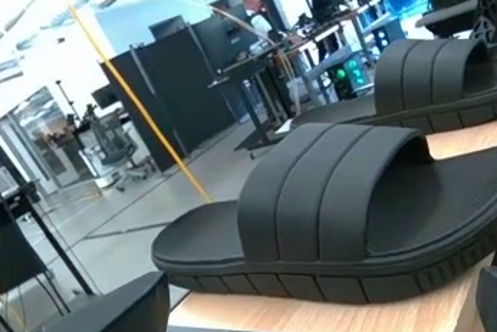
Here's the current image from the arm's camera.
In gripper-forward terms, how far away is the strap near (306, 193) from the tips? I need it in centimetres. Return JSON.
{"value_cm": 13.0}
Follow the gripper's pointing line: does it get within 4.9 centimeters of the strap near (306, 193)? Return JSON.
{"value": true}
